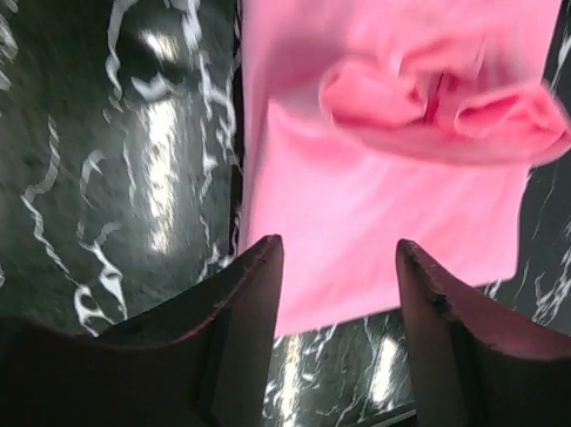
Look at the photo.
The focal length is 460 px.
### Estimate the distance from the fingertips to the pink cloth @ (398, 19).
15.5 cm

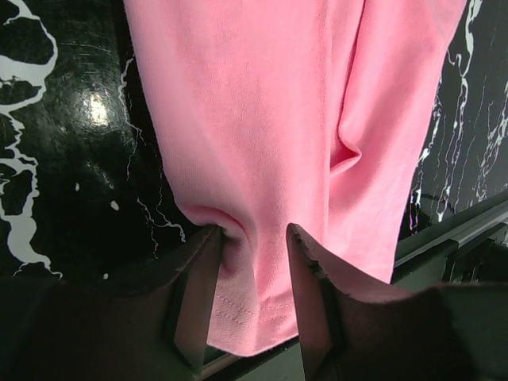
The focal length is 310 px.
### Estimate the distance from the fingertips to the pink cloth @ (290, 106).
6.4 cm

